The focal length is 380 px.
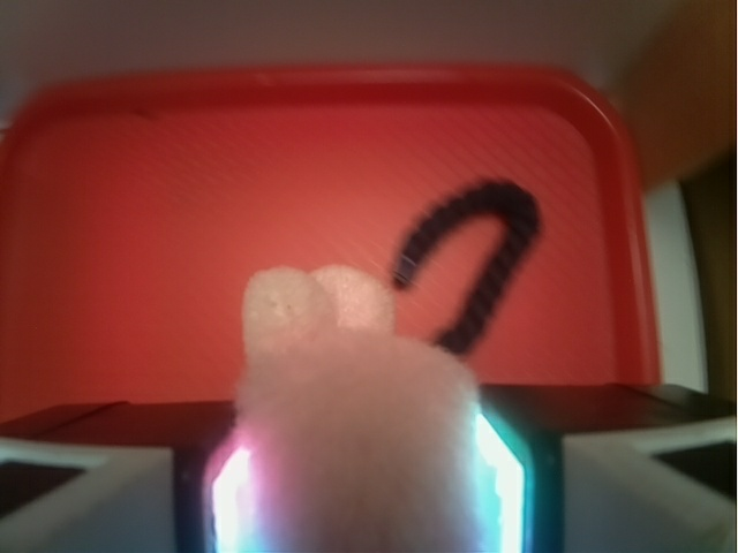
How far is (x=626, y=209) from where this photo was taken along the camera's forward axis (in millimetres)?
206

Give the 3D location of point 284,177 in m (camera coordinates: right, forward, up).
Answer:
(-0.040, 0.227, 0.062)

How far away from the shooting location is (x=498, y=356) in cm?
20.9

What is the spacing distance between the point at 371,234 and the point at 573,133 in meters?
0.141

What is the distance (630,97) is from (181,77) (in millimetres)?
268

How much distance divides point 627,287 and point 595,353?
4.1cm

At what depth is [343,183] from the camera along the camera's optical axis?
22.5cm

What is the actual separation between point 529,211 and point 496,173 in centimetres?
3.2

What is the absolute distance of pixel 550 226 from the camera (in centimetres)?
21.9

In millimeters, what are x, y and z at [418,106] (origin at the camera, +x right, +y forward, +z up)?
(41, 231, 108)

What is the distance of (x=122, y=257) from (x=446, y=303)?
19.3 cm

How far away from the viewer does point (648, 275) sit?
0.197 metres

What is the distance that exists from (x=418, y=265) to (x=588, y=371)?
11.3 centimetres

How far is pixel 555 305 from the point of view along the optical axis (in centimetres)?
21.2

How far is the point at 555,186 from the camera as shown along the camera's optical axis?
0.222 meters

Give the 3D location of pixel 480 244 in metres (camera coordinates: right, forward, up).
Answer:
(0.075, 0.218, 0.021)

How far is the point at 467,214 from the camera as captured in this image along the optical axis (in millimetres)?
211

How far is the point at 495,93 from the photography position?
22.5cm
